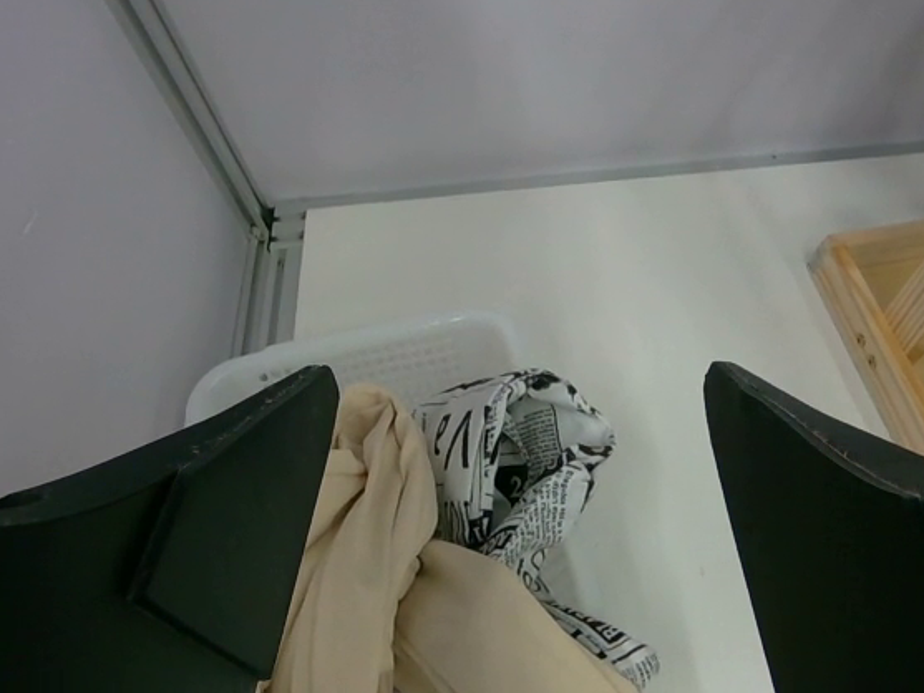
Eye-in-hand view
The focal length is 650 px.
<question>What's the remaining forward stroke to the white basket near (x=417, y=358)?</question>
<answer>23.1 centimetres</answer>
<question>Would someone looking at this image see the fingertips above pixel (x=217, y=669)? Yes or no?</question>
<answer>yes</answer>
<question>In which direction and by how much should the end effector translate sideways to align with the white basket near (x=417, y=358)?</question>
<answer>left by 8.4 centimetres</answer>
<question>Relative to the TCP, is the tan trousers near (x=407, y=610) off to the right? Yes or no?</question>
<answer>no</answer>
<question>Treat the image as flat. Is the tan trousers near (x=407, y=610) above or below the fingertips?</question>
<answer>below</answer>
